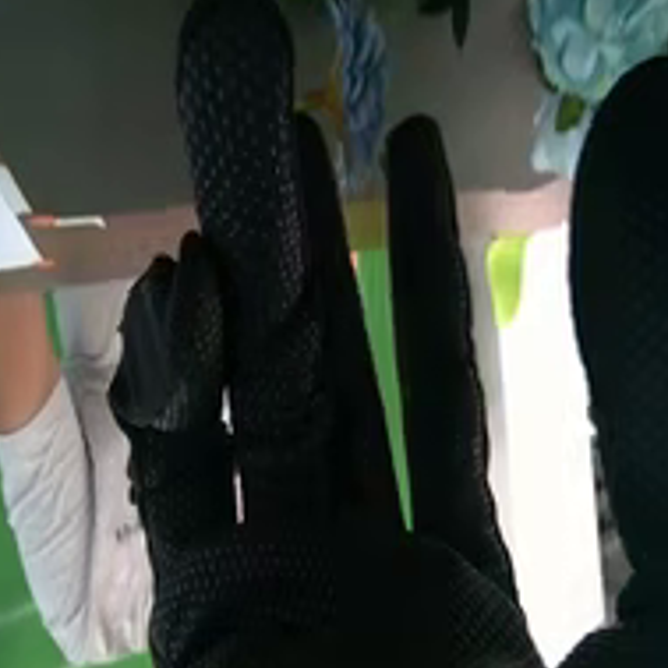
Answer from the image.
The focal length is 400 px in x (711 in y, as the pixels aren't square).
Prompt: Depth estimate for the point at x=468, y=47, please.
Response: 0.162 meters

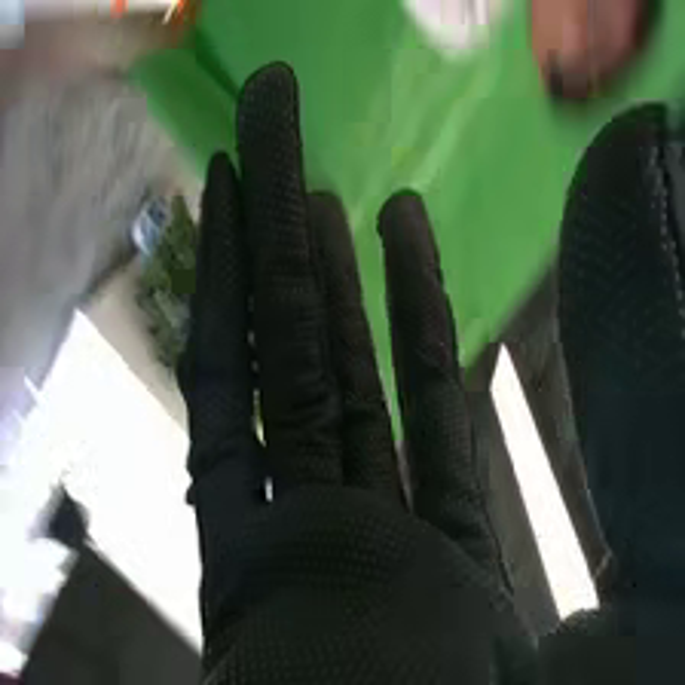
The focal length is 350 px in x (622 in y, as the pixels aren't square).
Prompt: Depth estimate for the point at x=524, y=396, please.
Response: 1.977 meters

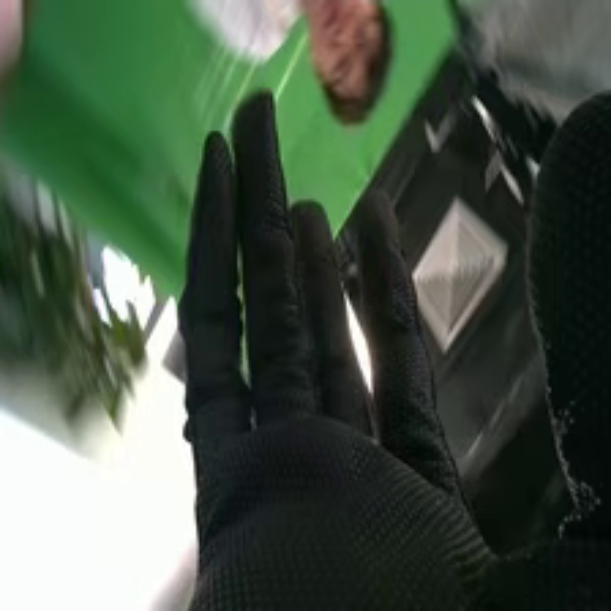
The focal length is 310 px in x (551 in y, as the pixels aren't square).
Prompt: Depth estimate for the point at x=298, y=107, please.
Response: 1.179 meters

